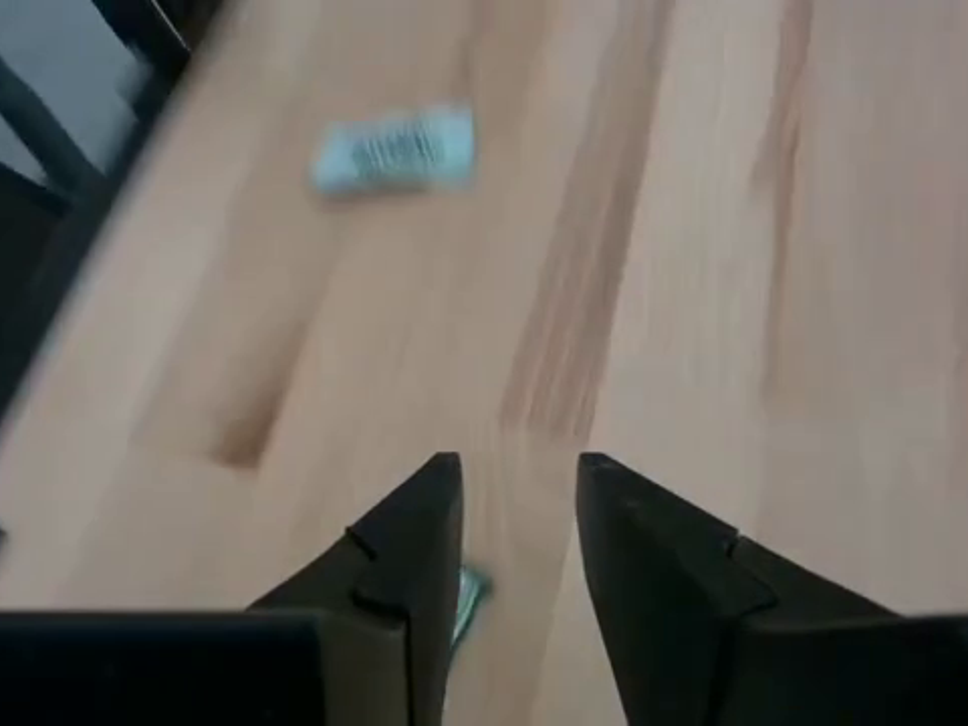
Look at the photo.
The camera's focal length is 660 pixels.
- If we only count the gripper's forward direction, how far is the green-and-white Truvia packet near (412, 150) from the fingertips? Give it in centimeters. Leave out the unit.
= 15.6
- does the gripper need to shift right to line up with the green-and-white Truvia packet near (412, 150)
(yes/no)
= no
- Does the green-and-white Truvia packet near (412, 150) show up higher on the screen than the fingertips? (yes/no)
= yes
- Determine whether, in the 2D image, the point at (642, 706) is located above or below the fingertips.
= below
